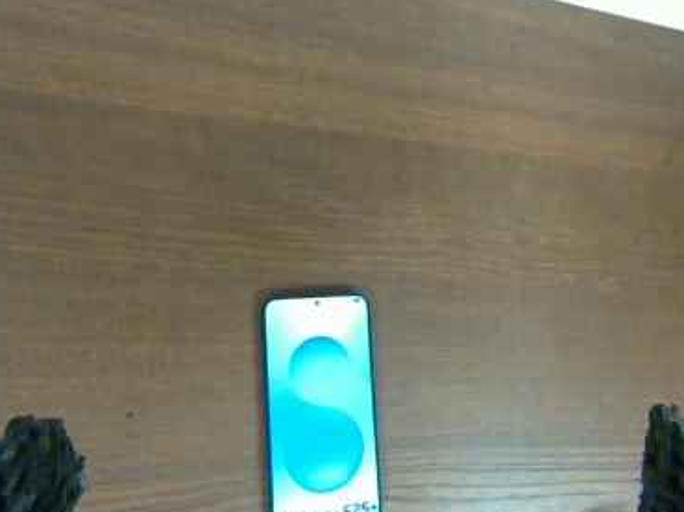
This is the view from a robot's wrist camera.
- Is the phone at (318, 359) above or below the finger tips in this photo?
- above
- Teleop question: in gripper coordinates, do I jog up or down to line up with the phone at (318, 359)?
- down
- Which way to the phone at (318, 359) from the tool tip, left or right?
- left
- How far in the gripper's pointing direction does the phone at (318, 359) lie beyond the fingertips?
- 260 mm
